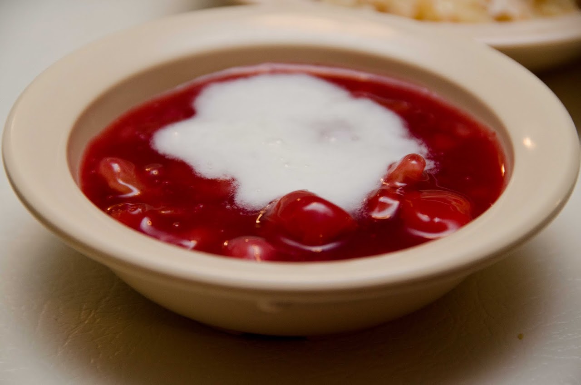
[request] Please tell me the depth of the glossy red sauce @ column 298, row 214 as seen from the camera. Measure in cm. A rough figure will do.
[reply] Roughly 22 cm
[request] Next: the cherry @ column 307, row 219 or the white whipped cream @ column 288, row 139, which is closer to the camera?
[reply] The cherry
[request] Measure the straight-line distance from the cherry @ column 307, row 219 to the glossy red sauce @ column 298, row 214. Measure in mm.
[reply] Roughly 2 mm
